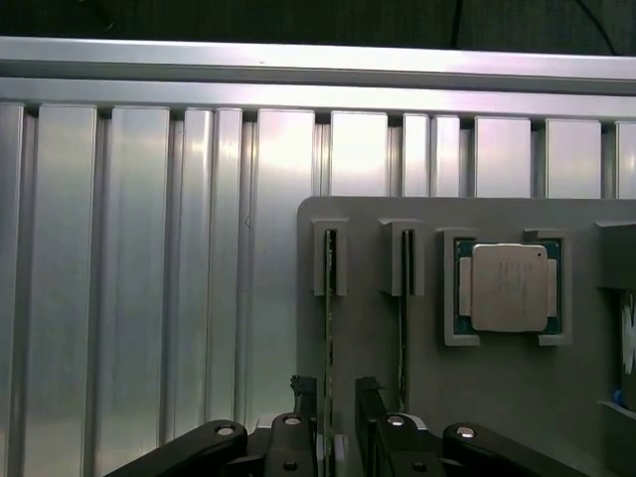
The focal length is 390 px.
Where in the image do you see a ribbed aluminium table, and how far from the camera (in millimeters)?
(139,278), 208 millimeters

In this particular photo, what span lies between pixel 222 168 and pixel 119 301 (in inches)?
3.53

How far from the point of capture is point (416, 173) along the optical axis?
0.21 metres

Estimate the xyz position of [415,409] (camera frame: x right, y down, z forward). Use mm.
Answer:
(51, 86, 201)

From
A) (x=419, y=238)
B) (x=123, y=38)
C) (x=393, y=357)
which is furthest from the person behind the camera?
(x=123, y=38)

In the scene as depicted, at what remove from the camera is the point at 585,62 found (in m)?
0.22

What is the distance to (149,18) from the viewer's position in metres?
1.05

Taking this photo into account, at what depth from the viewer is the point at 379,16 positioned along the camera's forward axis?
1.07m

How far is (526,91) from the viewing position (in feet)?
0.73

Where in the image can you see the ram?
(330,327)

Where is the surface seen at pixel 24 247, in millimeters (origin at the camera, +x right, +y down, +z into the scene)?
(-157, 3, 208)

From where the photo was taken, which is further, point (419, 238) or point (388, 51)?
point (388, 51)

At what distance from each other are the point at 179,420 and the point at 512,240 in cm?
20.0

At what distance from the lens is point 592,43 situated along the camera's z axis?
109.8 centimetres

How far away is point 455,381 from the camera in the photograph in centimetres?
20.2

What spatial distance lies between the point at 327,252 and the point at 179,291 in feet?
0.28

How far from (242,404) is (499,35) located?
1.24 m

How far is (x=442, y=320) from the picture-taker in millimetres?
197

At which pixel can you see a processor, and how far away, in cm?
(507, 289), 19.1 cm

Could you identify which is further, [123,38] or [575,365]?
[123,38]

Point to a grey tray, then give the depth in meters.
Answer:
[557,398], 0.203 meters
